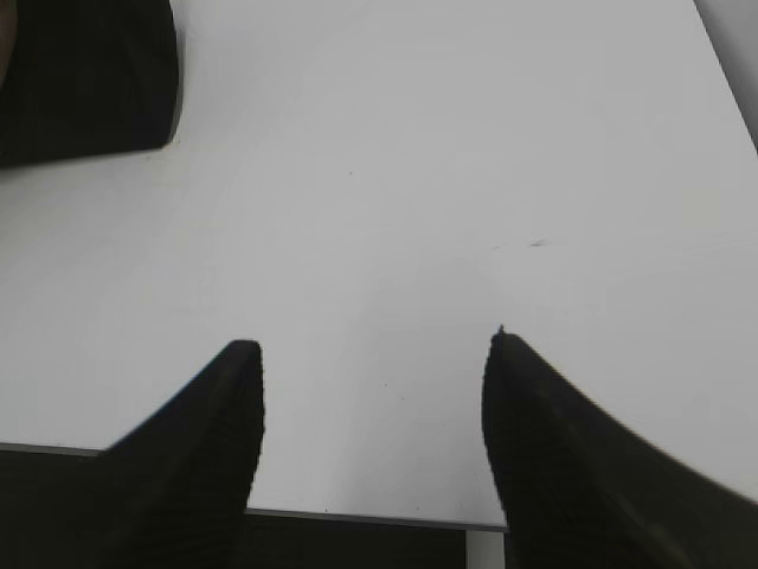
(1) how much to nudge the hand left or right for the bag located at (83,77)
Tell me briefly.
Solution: 18.3 centimeters to the left, more or less.
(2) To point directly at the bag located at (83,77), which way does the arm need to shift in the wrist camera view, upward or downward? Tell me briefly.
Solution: In the picture, up.
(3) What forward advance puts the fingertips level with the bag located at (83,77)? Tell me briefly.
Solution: 30.0 centimeters in the pointing direction.
